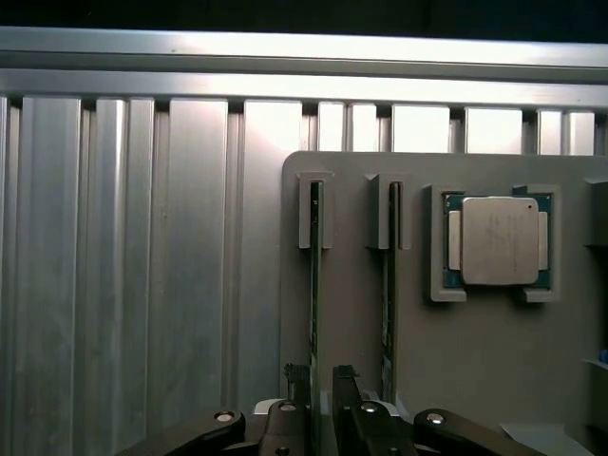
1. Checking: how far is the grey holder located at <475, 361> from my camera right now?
I'd estimate 19.2cm.
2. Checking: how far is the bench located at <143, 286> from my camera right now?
I'd estimate 20.1cm.
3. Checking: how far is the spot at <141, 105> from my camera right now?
I'd estimate 20.2cm.
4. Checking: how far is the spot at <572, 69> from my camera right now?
I'd estimate 20.4cm.
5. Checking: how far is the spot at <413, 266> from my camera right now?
I'd estimate 19.1cm.
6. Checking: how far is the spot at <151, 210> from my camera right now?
I'd estimate 20.2cm.
